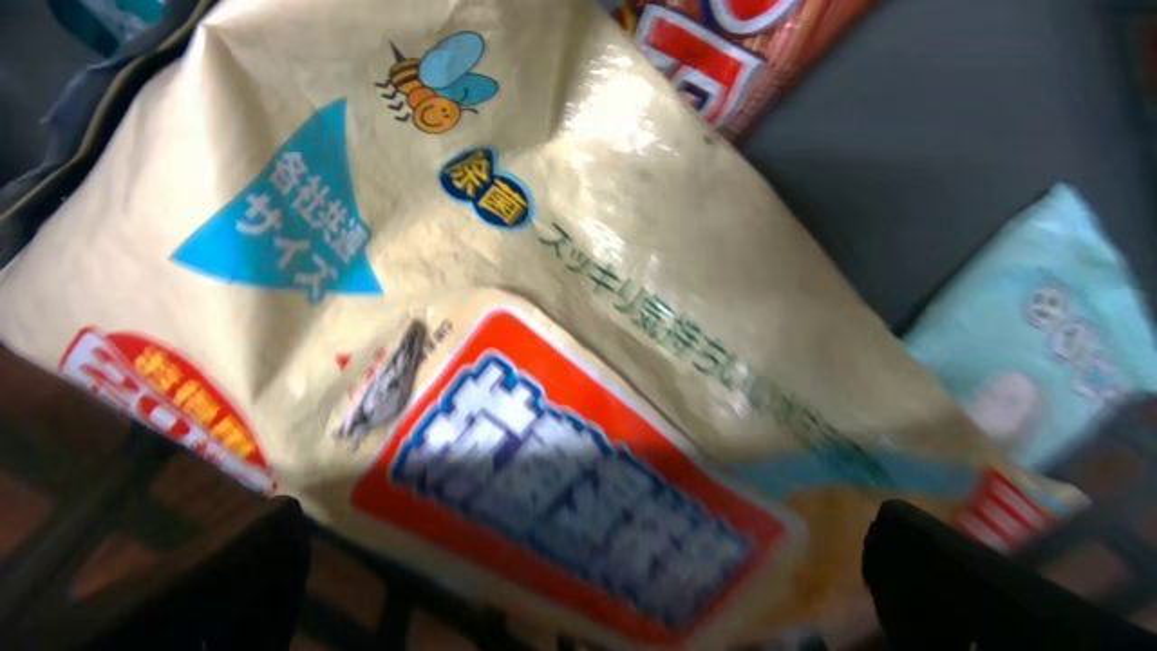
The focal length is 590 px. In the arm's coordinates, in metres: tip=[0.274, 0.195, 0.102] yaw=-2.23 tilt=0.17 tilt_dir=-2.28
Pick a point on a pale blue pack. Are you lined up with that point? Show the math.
Pale blue pack: pixel (1038, 344)
Going straight down, the gripper lands at: (563, 465)
Gap right in the image ~ 0.158 m
Gap up in the image ~ -0.013 m, ignoring height (the point only appears above the landing spot because of the viewpoint)
Image right, in the arm's axes = (cos(yaw), sin(yaw)) = (cos(-2.23), sin(-2.23)) = (-0.612, -0.790)
Image up, in the arm's axes = (-sin(yaw), cos(yaw)) = (0.790, -0.612)
Move = gap right * image right + gap up * image up = 0.158 * (-0.612, -0.790) + (-0.013) * (0.790, -0.612) = (-0.107, -0.117) m
Goal = tip + move = (0.274, 0.195) + (-0.107, -0.117) = (0.167, 0.078) m
Distance to move = sqrt((-0.107)**2 + (-0.117)**2) = 0.159 m
Lined up (within 0.02 m)? 0.159 >= 0.02, so no
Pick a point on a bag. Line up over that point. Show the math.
Bag: pixel (541, 326)
Going straight down, the gripper lands at: (563, 465)
Gap right in the image ~ -0.004 m
Gap up in the image ~ 0.026 m
Image right, in the arm's axes = (cos(yaw), sin(yaw)) = (cos(-2.23), sin(-2.23)) = (-0.612, -0.790)
Image up, in the arm's axes = (-sin(yaw), cos(yaw)) = (0.790, -0.612)
Move = gap right * image right + gap up * image up = -0.004 * (-0.612, -0.790) + 0.026 * (0.790, -0.612) = (0.023, -0.013) m
Goal = tip + move = (0.274, 0.195) + (0.023, -0.013) = (0.297, 0.182) m
Distance to move = sqrt(0.023**2 + (-0.013)**2) = 0.026 m
Lined up before the move (within 0.02 m)? 0.026 >= 0.02, so no
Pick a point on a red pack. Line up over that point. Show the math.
Red pack: pixel (725, 37)
Going straight down, the gripper lands at: (563, 465)
Gap right in the image ~ 0.045 m
Gap up in the image ~ 0.073 m
Image right, in the arm's axes = (cos(yaw), sin(yaw)) = (cos(-2.23), sin(-2.23)) = (-0.612, -0.790)
Image up, in the arm's axes = (-sin(yaw), cos(yaw)) = (0.790, -0.612)
Move = gap right * image right + gap up * image up = 0.045 * (-0.612, -0.790) + 0.073 * (0.790, -0.612) = (0.030, -0.080) m
Goal = tip + move = (0.274, 0.195) + (0.030, -0.080) = (0.304, 0.115) m
Distance to move = sqrt(0.030**2 + (-0.080)**2) = 0.085 m
Lined up before the move (within 0.02 m)? 0.085 >= 0.02, so no
